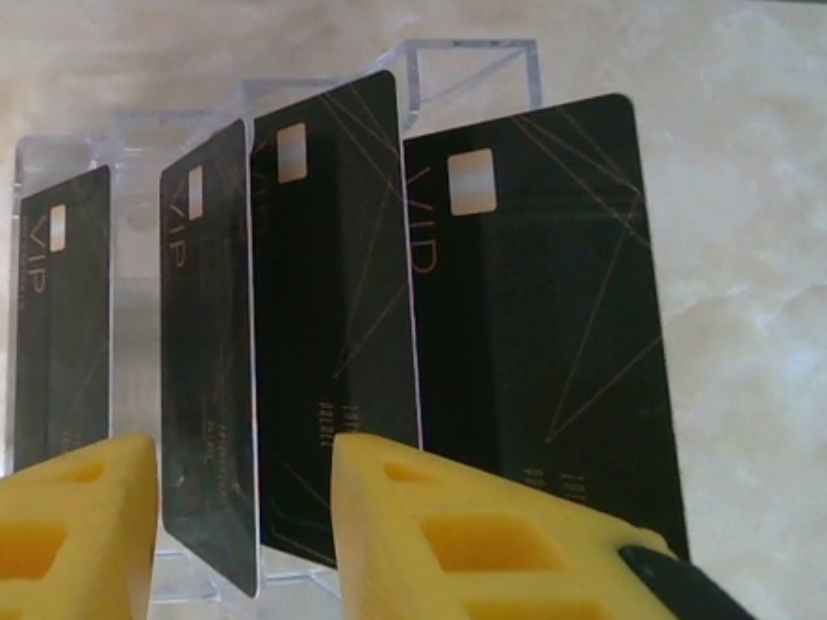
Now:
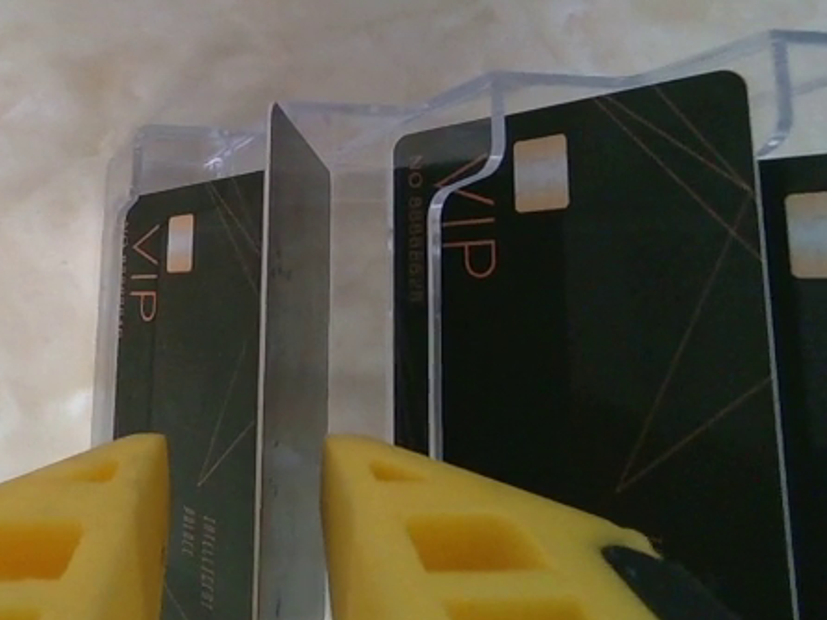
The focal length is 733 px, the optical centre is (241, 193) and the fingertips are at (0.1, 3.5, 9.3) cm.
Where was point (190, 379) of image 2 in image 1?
[67, 333]
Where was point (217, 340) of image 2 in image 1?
[82, 300]
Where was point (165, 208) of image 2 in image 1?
[47, 202]
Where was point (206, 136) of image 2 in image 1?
[83, 142]
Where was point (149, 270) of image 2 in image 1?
[39, 252]
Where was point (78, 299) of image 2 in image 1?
out of view
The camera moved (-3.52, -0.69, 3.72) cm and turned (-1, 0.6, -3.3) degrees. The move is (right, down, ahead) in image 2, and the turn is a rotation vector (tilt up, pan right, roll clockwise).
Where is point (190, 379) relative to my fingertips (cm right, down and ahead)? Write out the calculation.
In image 1: (67, 333)
Lens distortion: small
Corrected for the turn = (67, 333) rotated by (1, -0.6, 3.3) degrees = (52, 310)
Disparity in x = 52 − 190 = -138 px
Pixels from centre = 52 − 241 = -189 px
Depth = (focal length × move right − pixels from centre × move ahead) ÷ disparity = (733 × (-3.52) − (-189) × 3.72) ÷ (-138) = (-2580.16 − (-703.08)) ÷ (-138) = -1877.08 ÷ (-138) = 13.6 cm
Right of the camera = (x − centre x) × depth ÷ focal length = (190 − 241) × 13.6 ÷ 733 = -0.9 cm
Down from the camera = (y − centre y) × depth ÷ focal length = (379 − 193) × 13.6 ÷ 733 = 3.5 cm
Offset = (right, down, depth) − fingertips = (-0.9, 3.5, 13.6) − (0.1, 3.5, 9.3) = (-1.0, 0.0, 4.3) cm
Would closing now pinch that exact spot? no
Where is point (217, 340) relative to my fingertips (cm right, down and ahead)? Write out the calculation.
In image 1: (82, 300)
Lens distortion: small
Corrected for the turn = (82, 300) rotated by (1, -0.6, 3.3) degrees = (69, 278)
Disparity in x = 69 − 217 = -148 px
Pixels from centre = 69 − 241 = -172 px
Depth = (focal length × move right − pixels from centre × move ahead) ÷ disparity = (733 × (-3.52) − (-172) × 3.72) ÷ (-148) = (-2580.16 − (-639.84)) ÷ (-148) = -1940.32 ÷ (-148) = 13.1 cm
Right of the camera = (x − centre x) × depth ÷ focal length = (217 − 241) × 13.1 ÷ 733 = -0.4 cm
Down from the camera = (y − centre y) × depth ÷ focal length = (340 − 193) × 13.1 ÷ 733 = 2.6 cm
Offset = (right, down, depth) − fingertips = (-0.4, 2.6, 13.1) − (0.1, 3.5, 9.3) = (-0.5, -0.9, 3.8) cm
Would closing now pinch that exact spot? no
